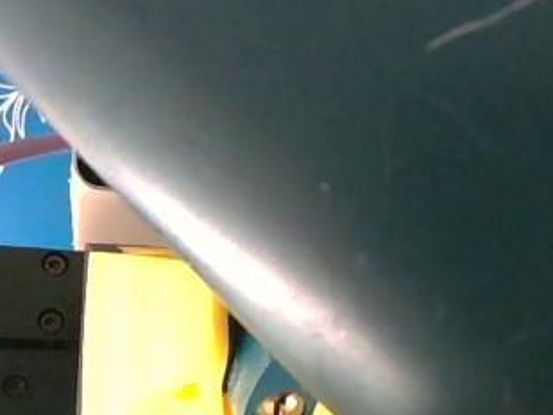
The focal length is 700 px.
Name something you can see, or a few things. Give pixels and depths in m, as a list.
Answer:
- padlock [255,385]: 0.104 m
- box [469,108]: 0.039 m

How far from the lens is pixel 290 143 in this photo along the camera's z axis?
42 millimetres

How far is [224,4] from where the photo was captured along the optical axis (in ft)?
0.141

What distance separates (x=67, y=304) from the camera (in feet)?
0.582

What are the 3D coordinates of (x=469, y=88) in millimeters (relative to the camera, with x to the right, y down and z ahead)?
(11, -7, 39)

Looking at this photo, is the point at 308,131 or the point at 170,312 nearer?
the point at 308,131

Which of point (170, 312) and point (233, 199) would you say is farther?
point (170, 312)

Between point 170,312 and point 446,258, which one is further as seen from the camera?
point 170,312

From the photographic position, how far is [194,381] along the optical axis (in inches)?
4.31

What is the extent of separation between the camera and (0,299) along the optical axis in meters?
0.173

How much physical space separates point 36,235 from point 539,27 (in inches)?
26.43

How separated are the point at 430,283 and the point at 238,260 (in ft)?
0.047

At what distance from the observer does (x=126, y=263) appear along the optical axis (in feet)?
0.398

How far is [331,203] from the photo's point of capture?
42mm

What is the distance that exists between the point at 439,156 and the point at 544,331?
0.037ft

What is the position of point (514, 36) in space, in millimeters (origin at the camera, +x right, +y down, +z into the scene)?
(13, -9, 38)

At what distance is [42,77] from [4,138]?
644 mm

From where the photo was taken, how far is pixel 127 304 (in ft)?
0.390
